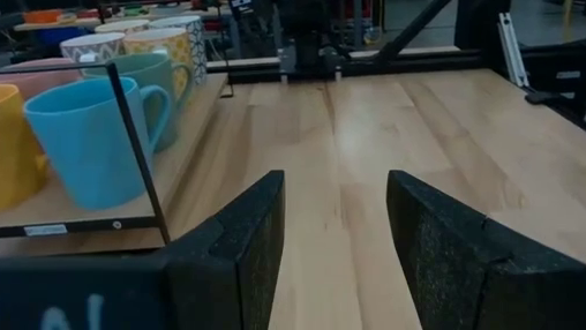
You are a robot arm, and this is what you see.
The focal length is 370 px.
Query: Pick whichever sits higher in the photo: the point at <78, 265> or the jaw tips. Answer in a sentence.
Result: The jaw tips are higher in the photo.
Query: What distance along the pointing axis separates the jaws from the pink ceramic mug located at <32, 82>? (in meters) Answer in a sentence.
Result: That'd be 0.275 m.
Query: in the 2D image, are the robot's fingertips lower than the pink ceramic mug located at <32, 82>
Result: Yes.
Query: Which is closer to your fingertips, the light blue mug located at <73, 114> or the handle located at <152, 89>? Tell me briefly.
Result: Nearer: the light blue mug
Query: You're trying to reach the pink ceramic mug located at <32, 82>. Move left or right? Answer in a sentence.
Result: That's left.
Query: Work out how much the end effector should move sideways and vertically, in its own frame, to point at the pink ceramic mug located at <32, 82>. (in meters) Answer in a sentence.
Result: Move 0.294 m to the left and 0.032 m down.
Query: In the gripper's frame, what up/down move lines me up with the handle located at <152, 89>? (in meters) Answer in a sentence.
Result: The up/down move of the end effector in its own frame that lines it up with the handle located at <152, 89> is 0.035 m down.
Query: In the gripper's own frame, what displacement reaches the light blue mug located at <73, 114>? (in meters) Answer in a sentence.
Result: In the end effector's own frame, reaching the light blue mug located at <73, 114> takes a move of 0.191 m to the left, 0.033 m down and 0.173 m forward.
